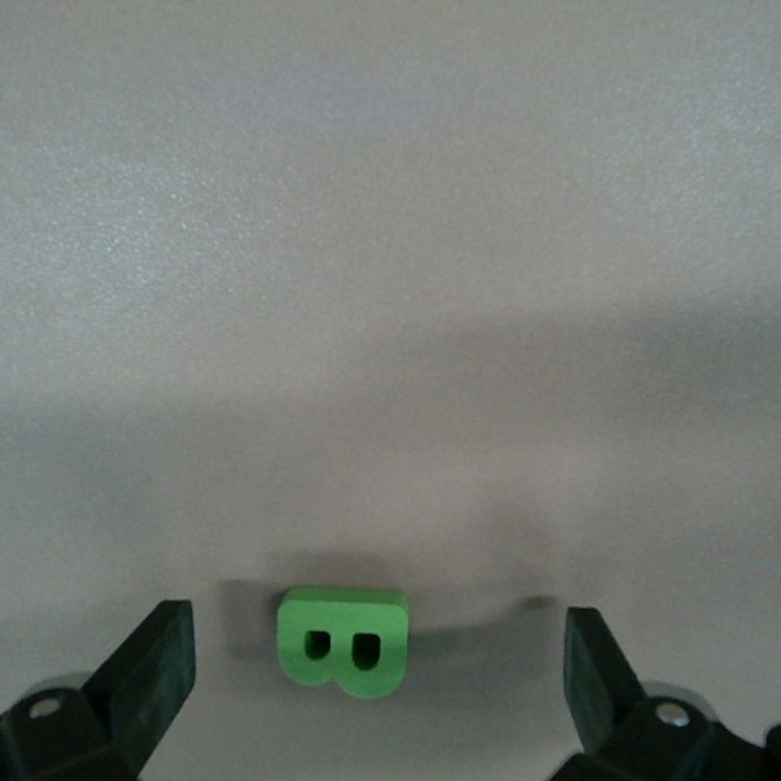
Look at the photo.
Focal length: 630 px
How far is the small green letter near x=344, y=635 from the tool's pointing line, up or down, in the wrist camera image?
0.010 m up
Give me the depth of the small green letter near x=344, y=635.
About 0.143 m
